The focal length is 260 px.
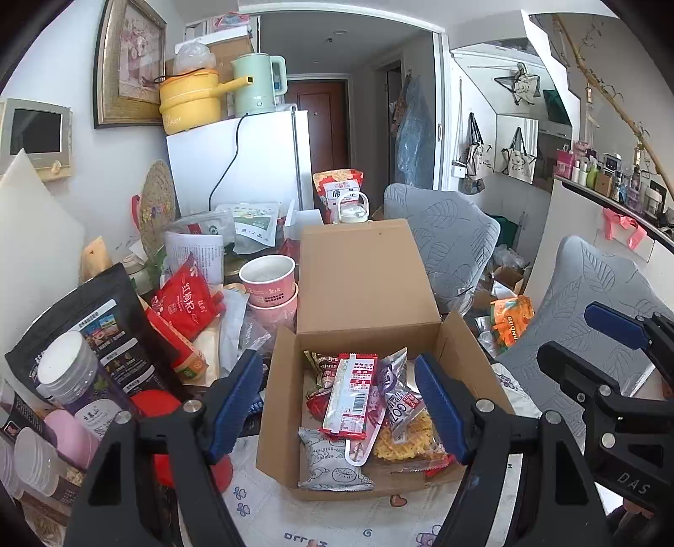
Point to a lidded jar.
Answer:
(72, 370)

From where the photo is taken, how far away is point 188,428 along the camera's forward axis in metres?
0.061

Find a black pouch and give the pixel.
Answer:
[93,332]

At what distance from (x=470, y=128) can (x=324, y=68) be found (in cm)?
215.6

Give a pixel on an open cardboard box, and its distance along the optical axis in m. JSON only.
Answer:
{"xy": [358, 277], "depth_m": 0.444}

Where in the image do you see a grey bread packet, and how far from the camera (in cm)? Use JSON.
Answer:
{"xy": [329, 465], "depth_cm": 24.7}

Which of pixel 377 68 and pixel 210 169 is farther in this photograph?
pixel 377 68

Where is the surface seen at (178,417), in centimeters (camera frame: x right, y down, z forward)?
(-5.1, 4.3, 6.4)

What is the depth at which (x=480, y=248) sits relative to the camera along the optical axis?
51.7 centimetres

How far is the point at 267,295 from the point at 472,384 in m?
0.307

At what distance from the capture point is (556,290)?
49.1 centimetres

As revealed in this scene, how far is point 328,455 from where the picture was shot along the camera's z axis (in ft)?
0.840

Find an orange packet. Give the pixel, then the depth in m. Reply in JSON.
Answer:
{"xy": [512, 315], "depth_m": 1.214}

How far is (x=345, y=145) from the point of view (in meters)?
3.389

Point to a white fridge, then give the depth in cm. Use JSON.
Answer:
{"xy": [240, 160], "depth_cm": 75.5}

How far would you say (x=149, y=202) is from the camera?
1.357 ft

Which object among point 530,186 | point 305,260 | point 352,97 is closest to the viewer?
point 305,260

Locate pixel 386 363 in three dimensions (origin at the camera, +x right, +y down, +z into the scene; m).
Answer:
(0.071, 0.111, 0.349)

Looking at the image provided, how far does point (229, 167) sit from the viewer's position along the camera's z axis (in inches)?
29.76

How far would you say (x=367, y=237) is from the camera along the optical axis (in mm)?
503

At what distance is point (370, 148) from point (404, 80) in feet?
4.021

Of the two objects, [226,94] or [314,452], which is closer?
[314,452]

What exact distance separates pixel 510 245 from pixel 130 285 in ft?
7.683
